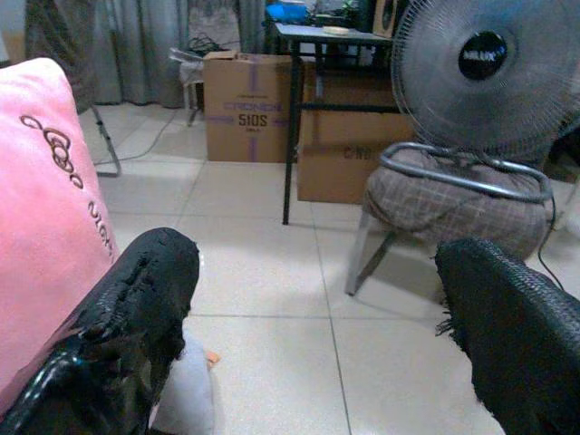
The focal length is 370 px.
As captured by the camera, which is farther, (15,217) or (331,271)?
(331,271)

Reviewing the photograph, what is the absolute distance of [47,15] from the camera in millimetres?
1150

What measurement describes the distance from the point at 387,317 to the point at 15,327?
0.96m

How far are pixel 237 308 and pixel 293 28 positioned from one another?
1040mm

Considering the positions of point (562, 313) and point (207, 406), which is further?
point (207, 406)

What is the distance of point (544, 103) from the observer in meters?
0.81

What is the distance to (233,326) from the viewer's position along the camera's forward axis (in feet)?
3.31

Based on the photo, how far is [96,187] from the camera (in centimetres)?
36.5

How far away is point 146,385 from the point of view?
0.220 feet

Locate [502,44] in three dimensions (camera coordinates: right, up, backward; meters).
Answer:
(0.436, 0.350, -0.767)

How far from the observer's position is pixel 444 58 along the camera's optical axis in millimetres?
840

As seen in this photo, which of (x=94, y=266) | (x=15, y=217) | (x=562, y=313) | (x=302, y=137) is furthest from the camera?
(x=302, y=137)

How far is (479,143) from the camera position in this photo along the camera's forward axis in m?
0.91

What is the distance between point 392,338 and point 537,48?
75.1 cm

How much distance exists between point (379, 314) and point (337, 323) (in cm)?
13.1

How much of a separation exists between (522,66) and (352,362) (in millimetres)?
770

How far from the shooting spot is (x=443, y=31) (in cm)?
83.4

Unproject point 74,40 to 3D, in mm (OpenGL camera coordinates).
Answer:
(-736, 593, -1263)

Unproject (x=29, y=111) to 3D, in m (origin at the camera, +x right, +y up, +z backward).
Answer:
(-0.210, 0.082, -0.298)

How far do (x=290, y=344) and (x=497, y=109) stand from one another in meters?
0.75

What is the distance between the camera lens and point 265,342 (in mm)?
970

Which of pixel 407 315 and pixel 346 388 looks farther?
pixel 407 315

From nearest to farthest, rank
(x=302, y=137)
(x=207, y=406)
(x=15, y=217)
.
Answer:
(x=15, y=217) < (x=207, y=406) < (x=302, y=137)
